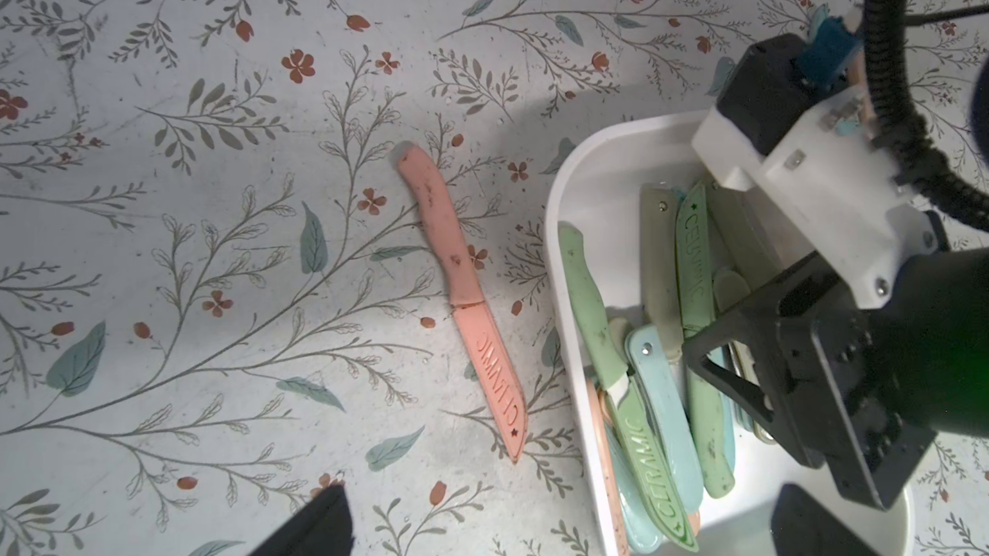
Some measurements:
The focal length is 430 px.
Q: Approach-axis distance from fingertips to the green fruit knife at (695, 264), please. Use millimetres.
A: About 169 mm
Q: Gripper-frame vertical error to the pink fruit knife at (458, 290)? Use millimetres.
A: Down 32 mm
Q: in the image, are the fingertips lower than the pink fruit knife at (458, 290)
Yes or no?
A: Yes
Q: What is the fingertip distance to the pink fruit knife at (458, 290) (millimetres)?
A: About 155 mm
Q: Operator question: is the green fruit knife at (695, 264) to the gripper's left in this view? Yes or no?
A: No
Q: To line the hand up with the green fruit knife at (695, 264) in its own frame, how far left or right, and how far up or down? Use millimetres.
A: Right 82 mm and down 32 mm
